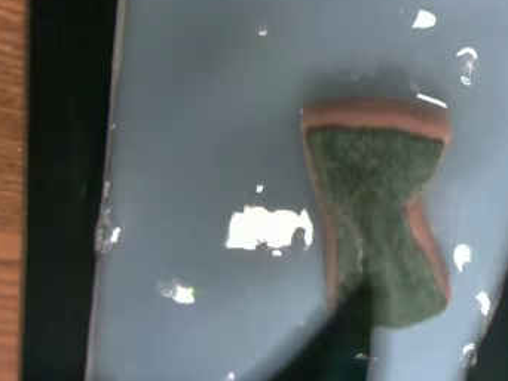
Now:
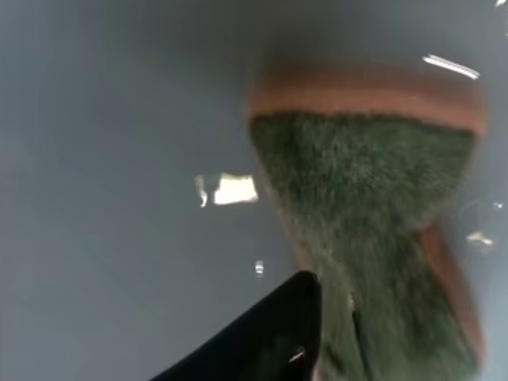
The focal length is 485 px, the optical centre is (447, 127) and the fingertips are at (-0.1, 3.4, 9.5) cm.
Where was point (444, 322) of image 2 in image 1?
[422, 270]
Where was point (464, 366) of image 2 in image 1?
[431, 305]
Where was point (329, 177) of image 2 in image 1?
[352, 166]
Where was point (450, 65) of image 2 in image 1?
[429, 99]
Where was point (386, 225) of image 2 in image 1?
[386, 197]
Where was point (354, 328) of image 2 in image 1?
[362, 270]
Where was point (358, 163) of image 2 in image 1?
[371, 158]
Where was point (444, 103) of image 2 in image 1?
[424, 122]
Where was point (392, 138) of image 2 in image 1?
[392, 143]
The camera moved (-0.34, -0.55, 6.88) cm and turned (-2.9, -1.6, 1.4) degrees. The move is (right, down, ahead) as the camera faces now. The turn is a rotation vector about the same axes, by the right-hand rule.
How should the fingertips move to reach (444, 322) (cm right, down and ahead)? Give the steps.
Match in image 1: (422, 270)
Lens distortion: small
With the camera's turn undone = (422, 270) rotated by (2.9, 1.6, -1.4) degrees = (439, 244)
Disparity in y = 244 - 322 = -78 px
Pixels from centre = 244 - 127 = 117 px
Depth = (focal length * move down - pixels from centre * move ahead) / disparity = (485 * (-0.55) - 117 * 6.88) / (-78) = (-266.75 - 804.96) / (-78) = -1071.71 / (-78) = 13.7 cm
Right of the camera = (x - centre x) * depth / focal length = (444 - 447) * 13.7 / 485 = -0.1 cm
Down from the camera = (y - centre y) * depth / focal length = (322 - 127) * 13.7 / 485 = 5.5 cm
From the fingertips = (right, down, depth) - fingertips = (-0.1, 5.5, 13.7) - (-0.1, 3.4, 9.5) = (0.0, 2.1, 4.2) cm
Between the fingers? no
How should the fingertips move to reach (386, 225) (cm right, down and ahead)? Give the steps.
Match in image 1: (386, 197)
Lens distortion: small
With the camera's turn undone = (386, 197) rotated by (2.9, 1.6, -1.4) degrees = (401, 173)
Disparity in y = 173 - 225 = -52 px
Pixels from centre = 173 - 127 = 46 px
Depth = (focal length * move down - pixels from centre * move ahead) / disparity = (485 * (-0.55) - 46 * 6.88) / (-52) = (-266.75 - 316.48) / (-52) = -583.23 / (-52) = 11.2 cm
Right of the camera = (x - centre x) * depth / focal length = (386 - 447) * 11.2 / 485 = -1.4 cm
Down from the camera = (y - centre y) * depth / focal length = (225 - 127) * 11.2 / 485 = 2.3 cm
From the fingertips = (right, down, depth) - fingertips = (-1.4, 2.3, 11.2) - (-0.1, 3.4, 9.5) = (-1.3, -1.1, 1.7) cm
Between the fingers? no
